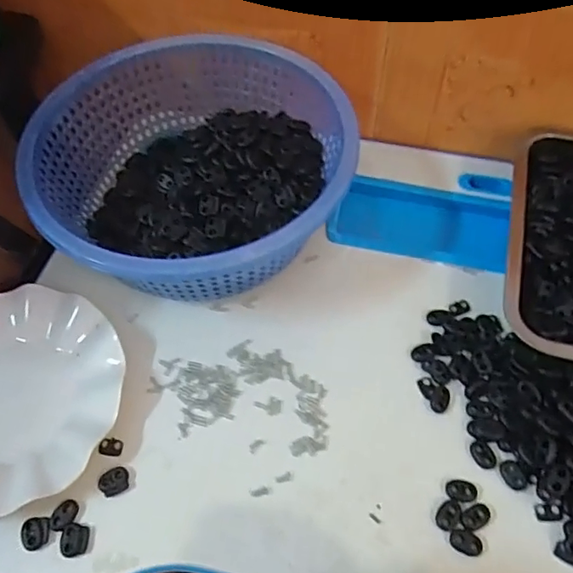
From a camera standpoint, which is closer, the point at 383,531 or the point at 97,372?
the point at 383,531

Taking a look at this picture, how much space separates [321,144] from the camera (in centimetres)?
49.4

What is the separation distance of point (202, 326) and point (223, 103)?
250mm

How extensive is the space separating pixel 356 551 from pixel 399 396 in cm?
11.9

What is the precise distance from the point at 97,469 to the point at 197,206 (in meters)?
0.23

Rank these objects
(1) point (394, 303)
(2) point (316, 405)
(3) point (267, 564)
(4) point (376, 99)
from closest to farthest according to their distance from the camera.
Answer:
1. (3) point (267, 564)
2. (2) point (316, 405)
3. (1) point (394, 303)
4. (4) point (376, 99)

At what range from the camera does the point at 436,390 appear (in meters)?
0.42

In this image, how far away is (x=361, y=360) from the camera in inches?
17.37

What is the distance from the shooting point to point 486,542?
14.36 inches

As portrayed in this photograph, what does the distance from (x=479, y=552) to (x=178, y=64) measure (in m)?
0.51

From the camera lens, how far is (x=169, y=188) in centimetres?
49.6

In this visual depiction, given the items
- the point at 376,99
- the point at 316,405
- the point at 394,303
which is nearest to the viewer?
the point at 316,405

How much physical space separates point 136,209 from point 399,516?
1.102 feet

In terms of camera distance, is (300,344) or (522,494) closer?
(522,494)

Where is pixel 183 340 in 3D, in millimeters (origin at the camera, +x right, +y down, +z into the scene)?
(-89, 47, 456)

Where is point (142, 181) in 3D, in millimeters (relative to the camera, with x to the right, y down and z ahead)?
(-142, -104, 523)

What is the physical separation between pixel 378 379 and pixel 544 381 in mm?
124

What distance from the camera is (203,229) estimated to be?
0.45 metres

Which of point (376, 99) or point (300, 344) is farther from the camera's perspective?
point (376, 99)

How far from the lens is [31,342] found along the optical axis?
0.45 meters

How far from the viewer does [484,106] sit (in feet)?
1.69

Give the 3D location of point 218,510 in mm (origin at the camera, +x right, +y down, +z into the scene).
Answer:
(-50, 162, 383)

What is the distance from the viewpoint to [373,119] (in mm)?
568
